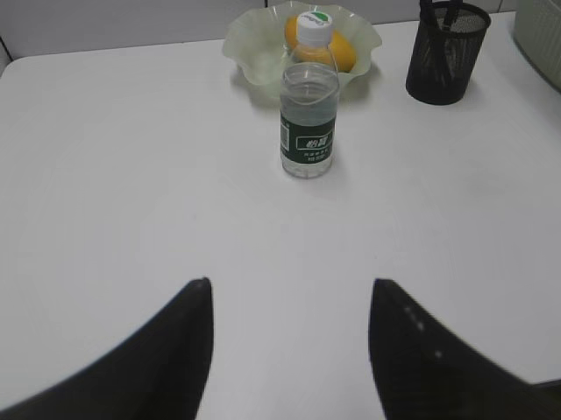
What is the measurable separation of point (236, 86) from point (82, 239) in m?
0.290

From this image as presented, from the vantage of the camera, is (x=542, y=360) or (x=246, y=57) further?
(x=246, y=57)

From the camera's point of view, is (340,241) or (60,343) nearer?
(60,343)

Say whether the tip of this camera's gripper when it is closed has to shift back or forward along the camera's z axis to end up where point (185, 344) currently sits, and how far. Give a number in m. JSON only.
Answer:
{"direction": "back", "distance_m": 0.027}

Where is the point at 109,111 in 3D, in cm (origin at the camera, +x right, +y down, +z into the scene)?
(-22.2, -10.8, 56.1)

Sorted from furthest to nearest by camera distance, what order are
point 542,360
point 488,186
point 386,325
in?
1. point 488,186
2. point 542,360
3. point 386,325

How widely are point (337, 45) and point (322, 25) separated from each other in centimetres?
22.0

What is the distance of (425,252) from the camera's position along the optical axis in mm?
414

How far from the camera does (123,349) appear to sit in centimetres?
8.2

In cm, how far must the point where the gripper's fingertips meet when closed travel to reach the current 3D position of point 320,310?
26.5

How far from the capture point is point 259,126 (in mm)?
540

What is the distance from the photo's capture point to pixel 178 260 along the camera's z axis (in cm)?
41.0

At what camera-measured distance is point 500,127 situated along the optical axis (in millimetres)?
533

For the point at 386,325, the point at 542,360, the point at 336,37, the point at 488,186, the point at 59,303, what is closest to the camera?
the point at 386,325

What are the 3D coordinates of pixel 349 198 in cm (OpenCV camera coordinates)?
(7.3, 0.3, 46.0)

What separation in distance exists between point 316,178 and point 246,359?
0.212 metres

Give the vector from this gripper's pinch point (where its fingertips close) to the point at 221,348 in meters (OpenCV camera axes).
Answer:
(-0.051, 0.090, 0.234)

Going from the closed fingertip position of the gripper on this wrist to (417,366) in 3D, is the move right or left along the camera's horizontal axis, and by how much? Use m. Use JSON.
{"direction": "right", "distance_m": 0.023}

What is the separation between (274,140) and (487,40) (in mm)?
397

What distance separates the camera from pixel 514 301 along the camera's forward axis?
1.247 ft

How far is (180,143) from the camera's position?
0.521 metres

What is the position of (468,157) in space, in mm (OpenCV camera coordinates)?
(216, -43, 499)

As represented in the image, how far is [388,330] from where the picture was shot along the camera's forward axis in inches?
3.95

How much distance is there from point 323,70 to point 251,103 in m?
0.191

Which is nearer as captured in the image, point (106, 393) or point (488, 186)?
point (106, 393)

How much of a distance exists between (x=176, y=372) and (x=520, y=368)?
0.345 m

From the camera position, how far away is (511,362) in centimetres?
34.5
